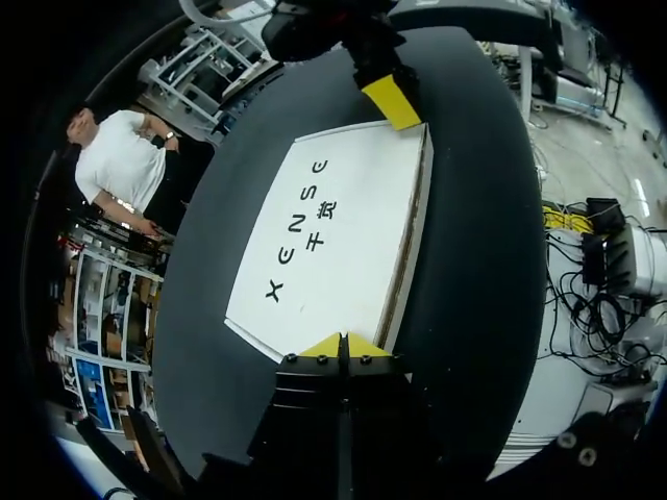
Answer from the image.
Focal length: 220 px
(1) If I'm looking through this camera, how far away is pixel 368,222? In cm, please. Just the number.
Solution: 13.2
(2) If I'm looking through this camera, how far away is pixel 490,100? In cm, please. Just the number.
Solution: 15.7
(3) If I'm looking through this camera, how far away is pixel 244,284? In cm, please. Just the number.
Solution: 17.4
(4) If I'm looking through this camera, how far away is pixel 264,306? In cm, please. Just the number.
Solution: 15.5
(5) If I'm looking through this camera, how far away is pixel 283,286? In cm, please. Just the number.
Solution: 15.0
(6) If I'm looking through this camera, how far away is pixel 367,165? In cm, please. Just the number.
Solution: 14.8
